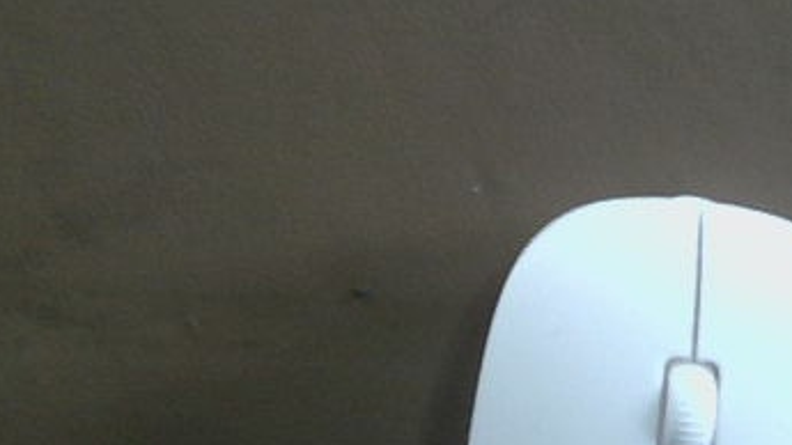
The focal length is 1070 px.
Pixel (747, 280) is 1.6 cm above the work surface.
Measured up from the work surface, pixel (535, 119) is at 0.0 cm.
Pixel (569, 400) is 2.2 cm above the work surface.
